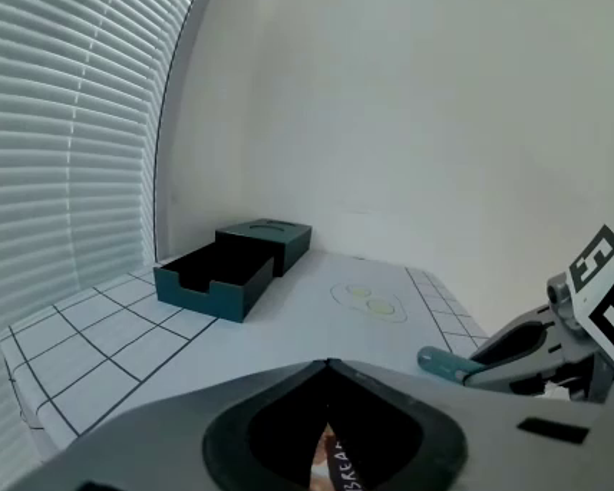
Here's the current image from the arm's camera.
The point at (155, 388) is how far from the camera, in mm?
Around 136 millimeters.
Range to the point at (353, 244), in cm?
Estimated at 58.7 centimeters.
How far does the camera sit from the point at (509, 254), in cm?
About 48.8 centimeters.
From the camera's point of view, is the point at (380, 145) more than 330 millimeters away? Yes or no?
yes
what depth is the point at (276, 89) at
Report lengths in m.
0.550 meters or so.
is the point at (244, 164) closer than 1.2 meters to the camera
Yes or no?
yes
